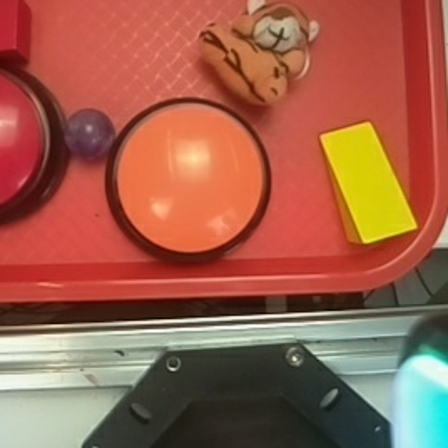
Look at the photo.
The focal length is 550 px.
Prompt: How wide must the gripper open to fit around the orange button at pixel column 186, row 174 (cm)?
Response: about 8.1 centimetres

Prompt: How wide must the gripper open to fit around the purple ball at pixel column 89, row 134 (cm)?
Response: about 2.5 centimetres

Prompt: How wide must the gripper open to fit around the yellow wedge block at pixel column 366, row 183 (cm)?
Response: about 3.4 centimetres

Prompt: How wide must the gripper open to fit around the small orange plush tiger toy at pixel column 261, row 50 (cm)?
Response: about 5.3 centimetres

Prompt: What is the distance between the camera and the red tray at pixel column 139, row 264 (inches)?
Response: about 11.7 inches

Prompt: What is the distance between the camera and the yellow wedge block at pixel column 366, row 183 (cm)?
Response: about 28.7 centimetres

